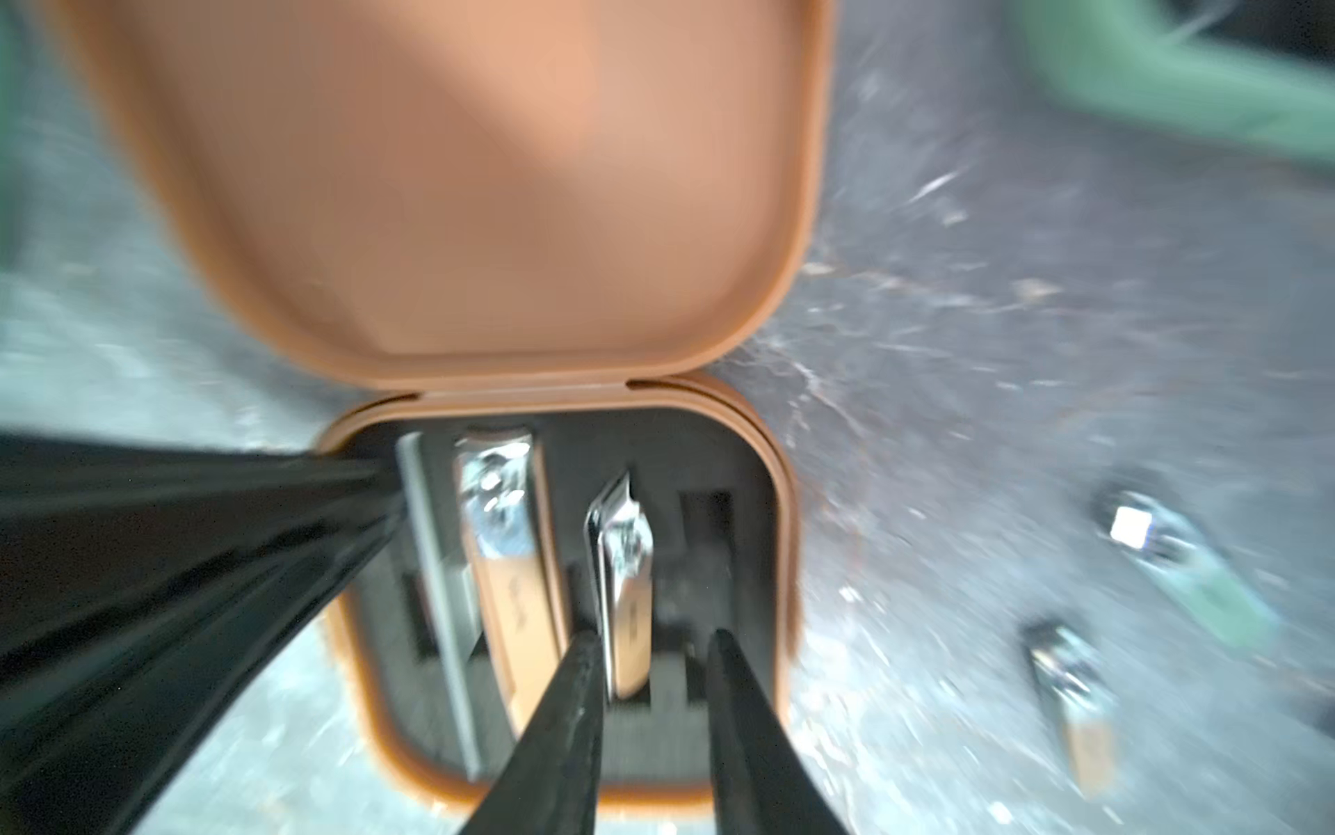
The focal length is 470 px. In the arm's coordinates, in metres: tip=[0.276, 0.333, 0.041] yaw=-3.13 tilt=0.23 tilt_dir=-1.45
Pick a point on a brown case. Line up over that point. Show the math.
Brown case: pixel (494, 201)
Where the gripper would land: (662, 595)
Error right in the picture ≈ -0.036 m
Error up in the picture ≈ 0.087 m
Picture right, in the arm's axes = (cos(yaw), sin(yaw)) = (cos(-3.13), sin(-3.13)) = (-1.000, -0.012)
Picture up, in the arm's axes = (-sin(yaw), cos(yaw)) = (0.012, -1.000)
Move = error right × picture right + error up × picture up = -0.036 × (-1.000, -0.012) + 0.087 × (0.012, -1.000) = (0.037, -0.087) m
Goal = tip + move = (0.276, 0.333) + (0.037, -0.087) = (0.313, 0.246) m
Length of the move = √(0.037² + (-0.087)²) = 0.095 m
Lined up to begin with (within 0.02 m)? 0.095 ≥ 0.02, so no
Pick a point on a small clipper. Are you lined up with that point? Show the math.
Small clipper: pixel (619, 531)
Where the gripper would land: (662, 595)
Error right in the picture ≈ -0.011 m
Error up in the picture ≈ 0.017 m
Picture right, in the arm's axes = (cos(yaw), sin(yaw)) = (cos(-3.13), sin(-3.13)) = (-1.000, -0.012)
Picture up, in the arm's axes = (-sin(yaw), cos(yaw)) = (0.012, -1.000)
Move = error right × picture right + error up × picture up = -0.011 × (-1.000, -0.012) + 0.017 × (0.012, -1.000) = (0.011, -0.017) m
Goal = tip + move = (0.276, 0.333) + (0.011, -0.017) = (0.287, 0.316) m
Length of the move = √(0.011² + (-0.017)²) = 0.02025 m
Lined up (within 0.02 m)? 0.02025 ≥ 0.02, so no
